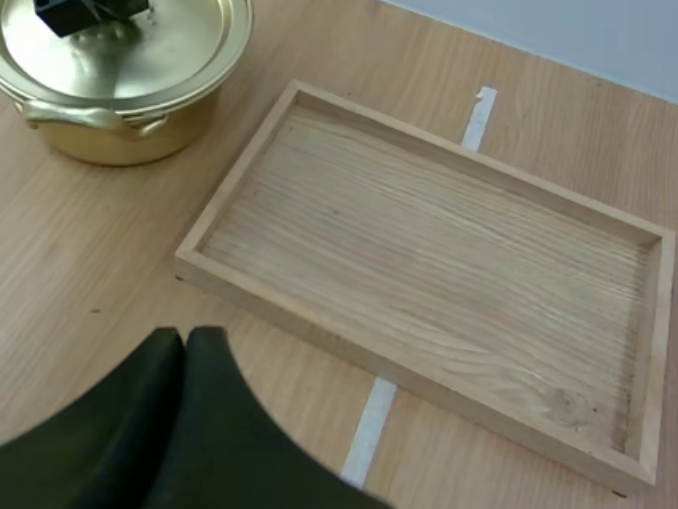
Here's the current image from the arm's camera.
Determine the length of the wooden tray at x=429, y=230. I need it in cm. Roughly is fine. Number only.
26

